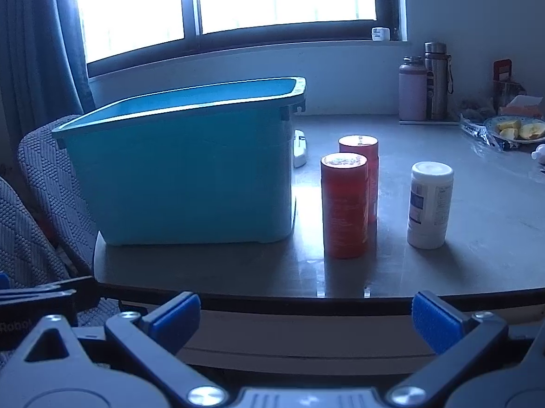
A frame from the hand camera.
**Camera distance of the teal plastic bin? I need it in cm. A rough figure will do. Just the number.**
35

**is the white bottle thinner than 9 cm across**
Yes

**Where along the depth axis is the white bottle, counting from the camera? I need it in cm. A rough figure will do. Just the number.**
35

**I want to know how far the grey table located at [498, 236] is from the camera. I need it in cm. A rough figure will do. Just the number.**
39

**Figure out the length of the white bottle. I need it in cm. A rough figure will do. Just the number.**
10

